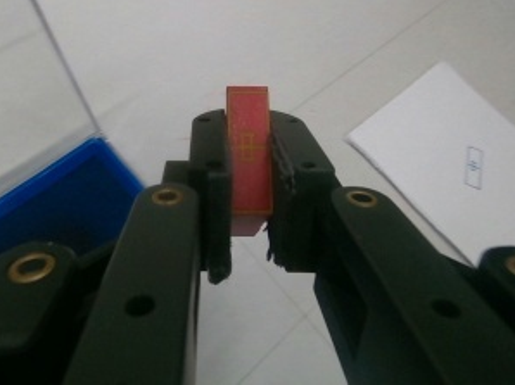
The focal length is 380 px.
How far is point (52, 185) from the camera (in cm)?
18.6
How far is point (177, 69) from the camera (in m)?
0.243
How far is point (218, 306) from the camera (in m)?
0.187
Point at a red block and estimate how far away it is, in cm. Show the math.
Location: (249, 128)
Opposite edges: (246, 86), (252, 233)
Apparent size = √((252 − 246)² + (233 − 86)²) = 147 px
Actual size ≈ 4.3 cm
Distance from the camera = focal length × actual size ÷ apparent size = 380 × 4.3 ÷ 147 = 11.1 cm
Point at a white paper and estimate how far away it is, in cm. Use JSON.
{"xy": [493, 192], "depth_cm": 23.4}
